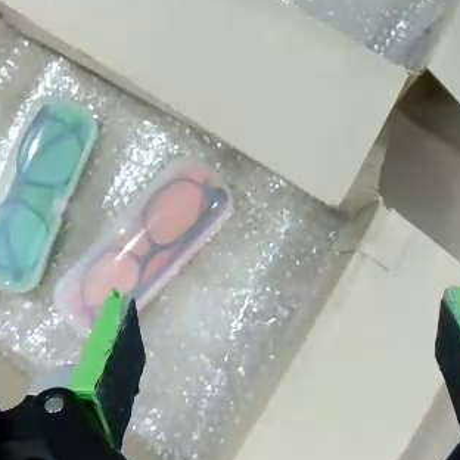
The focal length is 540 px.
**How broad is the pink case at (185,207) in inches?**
2.5

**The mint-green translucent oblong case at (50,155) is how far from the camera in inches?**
16.1

